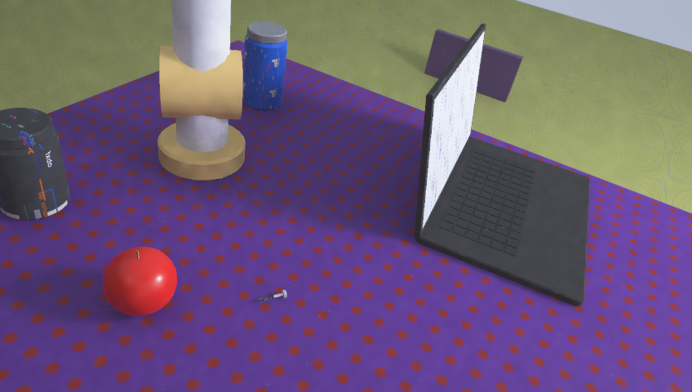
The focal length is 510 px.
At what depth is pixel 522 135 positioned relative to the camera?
8.153ft

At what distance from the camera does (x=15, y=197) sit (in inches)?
23.80

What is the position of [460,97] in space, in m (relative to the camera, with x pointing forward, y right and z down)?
(0.775, 0.174, -0.149)

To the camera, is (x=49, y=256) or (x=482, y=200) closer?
(x=49, y=256)

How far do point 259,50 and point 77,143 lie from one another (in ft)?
1.061

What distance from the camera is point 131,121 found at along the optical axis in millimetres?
848

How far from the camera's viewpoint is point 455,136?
2.659 ft

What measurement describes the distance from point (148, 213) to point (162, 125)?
0.751 feet

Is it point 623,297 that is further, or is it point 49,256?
point 623,297

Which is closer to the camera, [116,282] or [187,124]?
[116,282]

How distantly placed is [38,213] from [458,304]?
0.528 metres

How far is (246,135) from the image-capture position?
87.0 cm

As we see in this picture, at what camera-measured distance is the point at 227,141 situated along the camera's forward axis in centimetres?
77.9

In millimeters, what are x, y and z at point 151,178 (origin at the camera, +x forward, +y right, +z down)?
(737, -280, -25)

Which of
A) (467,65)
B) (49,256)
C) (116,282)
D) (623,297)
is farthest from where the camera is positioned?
(467,65)

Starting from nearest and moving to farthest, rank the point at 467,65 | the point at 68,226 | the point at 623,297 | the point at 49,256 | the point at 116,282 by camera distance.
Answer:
1. the point at 116,282
2. the point at 49,256
3. the point at 68,226
4. the point at 623,297
5. the point at 467,65

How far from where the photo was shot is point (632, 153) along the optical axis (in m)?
2.529

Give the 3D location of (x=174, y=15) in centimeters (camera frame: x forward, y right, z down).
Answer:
(65.2, -21.9, -22.9)

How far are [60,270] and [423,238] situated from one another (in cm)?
45.0

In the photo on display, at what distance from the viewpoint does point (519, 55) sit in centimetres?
264.0

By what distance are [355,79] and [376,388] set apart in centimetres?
231.5

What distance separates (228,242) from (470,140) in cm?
51.5

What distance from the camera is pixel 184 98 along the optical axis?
679 millimetres
